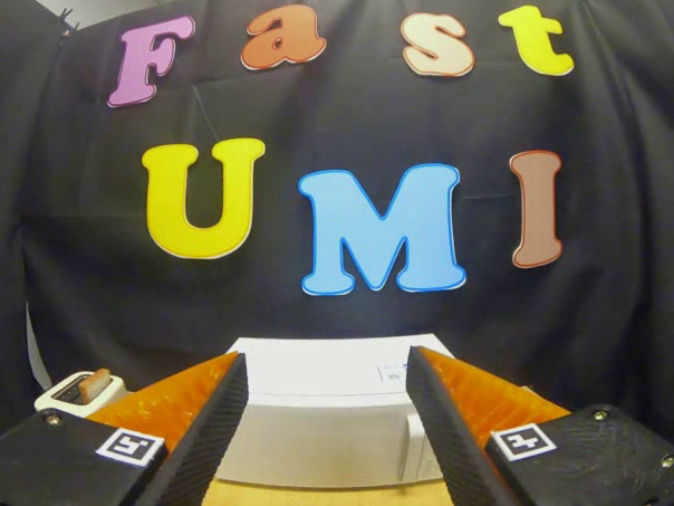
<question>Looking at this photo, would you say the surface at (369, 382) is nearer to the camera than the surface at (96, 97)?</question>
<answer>yes</answer>
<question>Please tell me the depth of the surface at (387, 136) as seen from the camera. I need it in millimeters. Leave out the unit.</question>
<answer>763</answer>
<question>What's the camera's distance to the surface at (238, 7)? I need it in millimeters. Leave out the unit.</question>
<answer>794</answer>
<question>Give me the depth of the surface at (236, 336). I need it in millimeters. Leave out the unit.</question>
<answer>791</answer>
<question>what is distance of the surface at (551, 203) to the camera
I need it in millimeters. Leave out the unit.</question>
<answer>753</answer>
